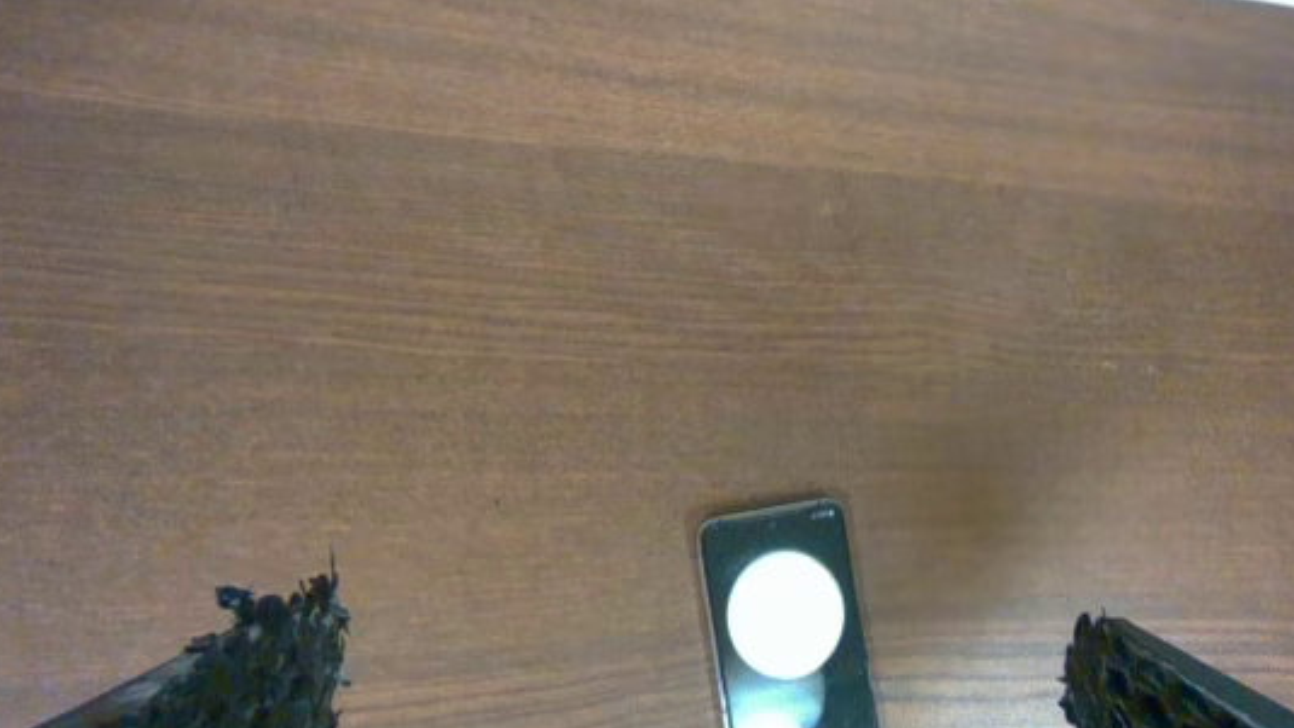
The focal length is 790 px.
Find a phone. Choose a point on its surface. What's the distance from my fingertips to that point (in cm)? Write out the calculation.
Where the fingertips would meet: at (711, 654), depth ≈ 9.5 cm
Phone: at (792, 651), depth ≈ 36.3 cm
Forward = object depth - fingertip depth = 36.3 - 9.5 = 26.8 cm
Right of the fingertips ≈ 3.5 cm
Down from the fingertips ≈ 9.4 cm
Total distance = √(forward² + right² + down²) = √(26.8² + 3.5² + 9.4²) = 28.6 cm
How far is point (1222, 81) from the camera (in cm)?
49.9
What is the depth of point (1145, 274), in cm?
45.7
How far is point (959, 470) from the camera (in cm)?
40.5
